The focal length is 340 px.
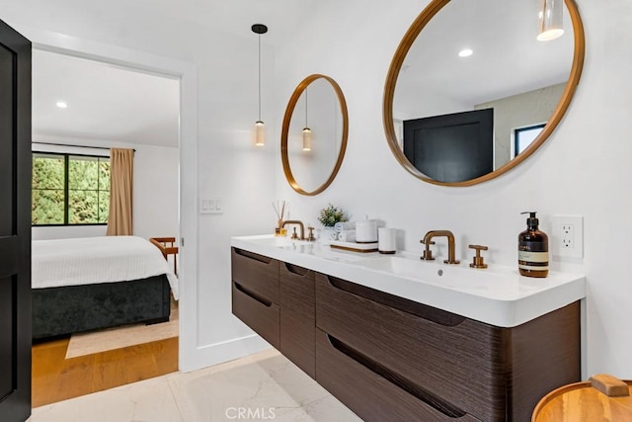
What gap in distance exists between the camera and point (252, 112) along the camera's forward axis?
2.66 m

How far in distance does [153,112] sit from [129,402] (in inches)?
142

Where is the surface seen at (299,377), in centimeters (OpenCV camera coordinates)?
(-11, 111, 226)

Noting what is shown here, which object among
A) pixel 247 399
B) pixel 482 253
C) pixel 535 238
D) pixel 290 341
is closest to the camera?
pixel 535 238

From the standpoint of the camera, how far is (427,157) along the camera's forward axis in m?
1.56

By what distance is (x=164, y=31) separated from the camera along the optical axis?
2.31 metres

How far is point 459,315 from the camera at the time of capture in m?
0.89

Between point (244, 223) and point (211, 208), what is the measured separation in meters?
0.28

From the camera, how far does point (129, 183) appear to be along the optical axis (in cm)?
622

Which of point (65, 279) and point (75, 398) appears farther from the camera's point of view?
point (65, 279)

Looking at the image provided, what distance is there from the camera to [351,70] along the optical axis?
6.57ft

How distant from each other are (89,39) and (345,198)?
1843mm

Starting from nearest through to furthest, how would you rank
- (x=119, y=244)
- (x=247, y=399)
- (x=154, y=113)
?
(x=247, y=399), (x=119, y=244), (x=154, y=113)

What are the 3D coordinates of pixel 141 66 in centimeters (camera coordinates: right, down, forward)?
(-115, -95, 223)

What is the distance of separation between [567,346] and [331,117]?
5.45 feet

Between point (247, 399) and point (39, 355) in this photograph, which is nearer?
point (247, 399)

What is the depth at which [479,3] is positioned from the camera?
135cm

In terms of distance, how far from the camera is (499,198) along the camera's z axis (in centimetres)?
129

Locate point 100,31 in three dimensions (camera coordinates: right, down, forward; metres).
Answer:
(-1.34, -1.12, 2.12)

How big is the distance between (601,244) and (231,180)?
217 centimetres

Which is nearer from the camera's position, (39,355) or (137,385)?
(137,385)

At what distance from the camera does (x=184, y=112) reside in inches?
93.2

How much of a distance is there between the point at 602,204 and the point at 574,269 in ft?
0.73
